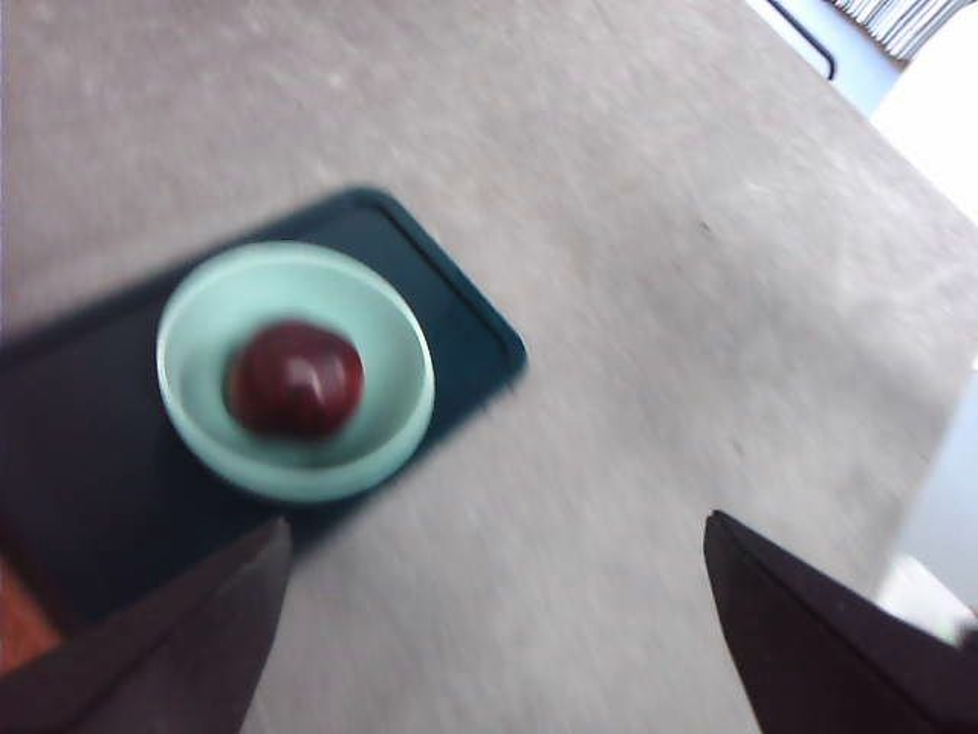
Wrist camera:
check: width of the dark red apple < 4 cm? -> no
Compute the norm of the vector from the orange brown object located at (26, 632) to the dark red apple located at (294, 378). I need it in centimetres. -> 13.7 cm
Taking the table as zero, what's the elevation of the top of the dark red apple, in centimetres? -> 5.6 cm
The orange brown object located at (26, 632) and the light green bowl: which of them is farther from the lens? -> the light green bowl
